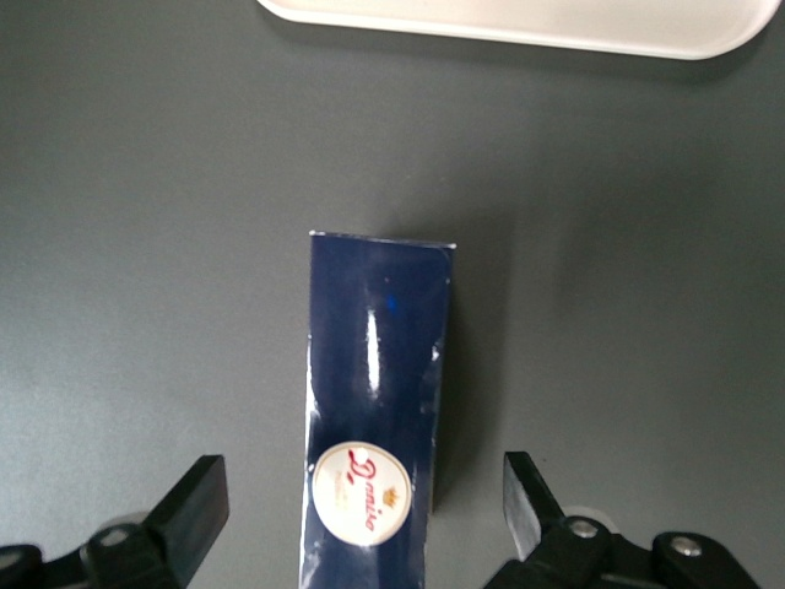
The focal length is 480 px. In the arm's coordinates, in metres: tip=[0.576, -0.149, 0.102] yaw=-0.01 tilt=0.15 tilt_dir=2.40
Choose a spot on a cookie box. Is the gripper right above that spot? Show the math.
Cookie box: pixel (374, 428)
Spot straight below the gripper: (360, 453)
Error right in the picture: about 0.011 m
Error up in the picture: about 0.020 m
Picture right, in the arm's axes = (cos(yaw), sin(yaw)) = (cos(-0.01), sin(-0.01)) = (1.000, -0.010)
Picture up, in the arm's axes = (-sin(yaw), cos(yaw)) = (0.010, 1.000)
Move = error right * picture right + error up * picture up = 0.011 * (1.000, -0.010) + 0.020 * (0.010, 1.000) = (0.011, 0.020) m
Goal = tip + move = (0.576, -0.149) + (0.011, 0.020) = (0.587, -0.129) m
Distance to move = sqrt(0.011^2 + 0.020^2) = 0.023 m
Lined up (within 0.02 m)? 0.023 >= 0.02, so no
